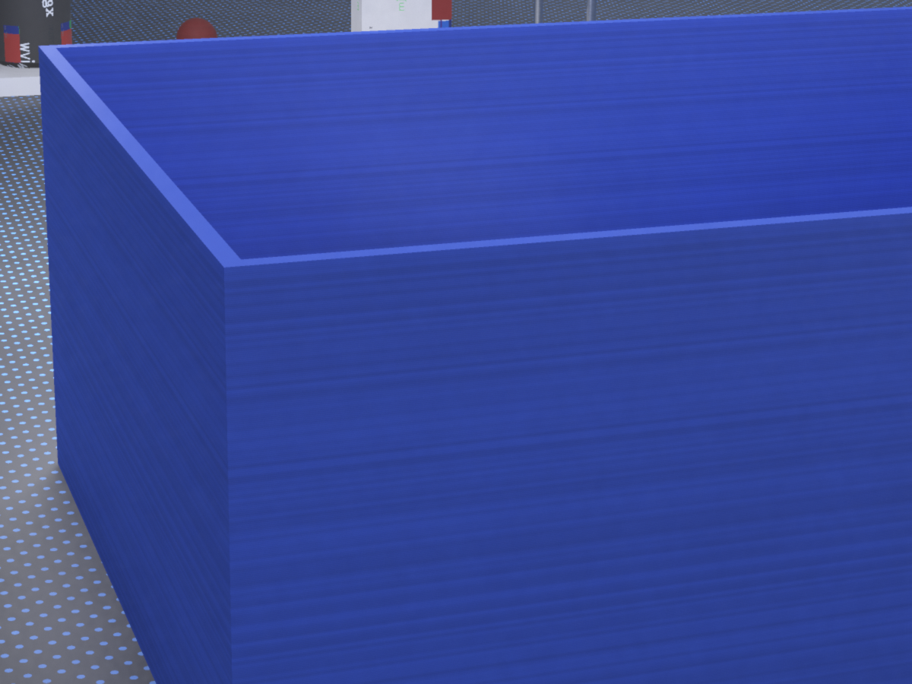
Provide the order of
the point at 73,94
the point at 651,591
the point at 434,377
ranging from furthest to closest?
the point at 73,94 → the point at 651,591 → the point at 434,377

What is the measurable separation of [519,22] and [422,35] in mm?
1321

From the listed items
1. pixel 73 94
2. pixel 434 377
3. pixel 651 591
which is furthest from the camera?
pixel 73 94

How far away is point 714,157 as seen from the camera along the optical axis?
1.179 m

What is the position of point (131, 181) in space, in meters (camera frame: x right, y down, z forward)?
(-0.127, -0.063, 0.835)

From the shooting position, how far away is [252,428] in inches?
27.89

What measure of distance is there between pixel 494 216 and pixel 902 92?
0.250 m

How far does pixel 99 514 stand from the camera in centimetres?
99.1

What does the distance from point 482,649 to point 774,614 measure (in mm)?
117

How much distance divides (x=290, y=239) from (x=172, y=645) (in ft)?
1.060

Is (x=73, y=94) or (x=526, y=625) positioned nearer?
(x=526, y=625)

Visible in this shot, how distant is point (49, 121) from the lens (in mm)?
1034

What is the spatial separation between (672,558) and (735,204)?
44.9 cm

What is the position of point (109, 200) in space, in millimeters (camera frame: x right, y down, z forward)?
(-144, -59, 888)

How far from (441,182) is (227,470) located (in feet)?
1.455

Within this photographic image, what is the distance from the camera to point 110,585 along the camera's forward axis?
974mm

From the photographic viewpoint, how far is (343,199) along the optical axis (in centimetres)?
111.5

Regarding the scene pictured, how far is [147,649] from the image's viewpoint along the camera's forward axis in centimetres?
89.7

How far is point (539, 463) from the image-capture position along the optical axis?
29.46 inches

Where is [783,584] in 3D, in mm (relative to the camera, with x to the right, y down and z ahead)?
(122, 91, 798)

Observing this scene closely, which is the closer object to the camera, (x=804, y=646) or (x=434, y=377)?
(x=434, y=377)

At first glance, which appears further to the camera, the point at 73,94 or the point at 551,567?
the point at 73,94

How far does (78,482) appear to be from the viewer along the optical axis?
1048 mm
